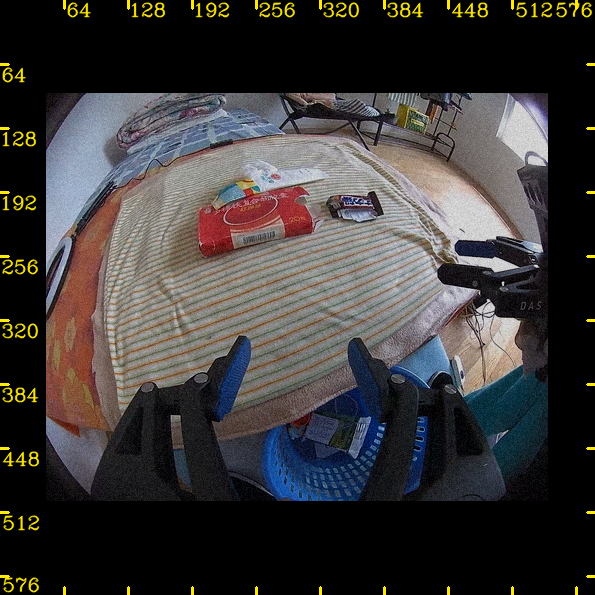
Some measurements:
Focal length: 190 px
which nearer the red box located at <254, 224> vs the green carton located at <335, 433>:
the red box
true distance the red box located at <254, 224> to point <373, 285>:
14.7 cm
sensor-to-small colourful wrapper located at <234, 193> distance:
22.0 cm
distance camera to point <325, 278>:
20.2 cm
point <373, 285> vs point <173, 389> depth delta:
13.6 cm
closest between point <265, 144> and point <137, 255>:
point <137, 255>
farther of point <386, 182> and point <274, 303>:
point <386, 182>
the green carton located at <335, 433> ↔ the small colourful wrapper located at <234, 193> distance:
46.0 cm
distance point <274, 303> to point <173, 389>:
12.9 cm
